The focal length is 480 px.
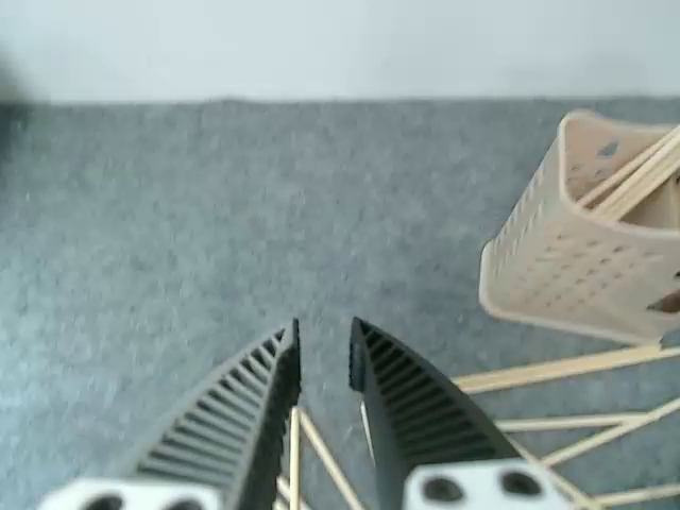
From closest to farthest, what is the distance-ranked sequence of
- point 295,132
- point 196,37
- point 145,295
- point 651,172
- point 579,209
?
point 579,209 < point 651,172 < point 145,295 < point 196,37 < point 295,132

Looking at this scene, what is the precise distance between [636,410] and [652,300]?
0.317 feet

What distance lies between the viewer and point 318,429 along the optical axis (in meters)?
0.35

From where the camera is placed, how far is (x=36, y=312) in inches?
15.14

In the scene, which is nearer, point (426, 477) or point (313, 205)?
point (426, 477)

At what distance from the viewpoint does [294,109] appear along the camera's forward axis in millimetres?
491

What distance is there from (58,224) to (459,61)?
399 mm

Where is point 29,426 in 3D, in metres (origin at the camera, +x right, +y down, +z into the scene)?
(-0.222, 0.123, 0.344)

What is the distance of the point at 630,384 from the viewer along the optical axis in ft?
1.20

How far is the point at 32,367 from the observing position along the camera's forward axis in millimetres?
365

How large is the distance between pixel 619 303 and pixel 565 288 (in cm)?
4.1

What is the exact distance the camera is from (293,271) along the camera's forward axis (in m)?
0.41

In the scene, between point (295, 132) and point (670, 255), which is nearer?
point (670, 255)

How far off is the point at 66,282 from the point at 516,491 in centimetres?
41.0

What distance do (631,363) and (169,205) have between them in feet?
1.33

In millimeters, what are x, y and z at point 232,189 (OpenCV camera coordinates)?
(-98, -61, 443)

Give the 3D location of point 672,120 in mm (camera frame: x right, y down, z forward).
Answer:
(344, -139, 494)

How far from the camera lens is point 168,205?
1.423ft

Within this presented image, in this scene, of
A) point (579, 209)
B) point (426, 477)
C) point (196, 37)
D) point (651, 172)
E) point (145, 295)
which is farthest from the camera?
point (196, 37)

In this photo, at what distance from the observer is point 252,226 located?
1.392ft

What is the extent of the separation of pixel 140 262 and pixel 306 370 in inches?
6.67

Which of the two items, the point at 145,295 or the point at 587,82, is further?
the point at 587,82

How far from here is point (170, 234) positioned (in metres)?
0.42
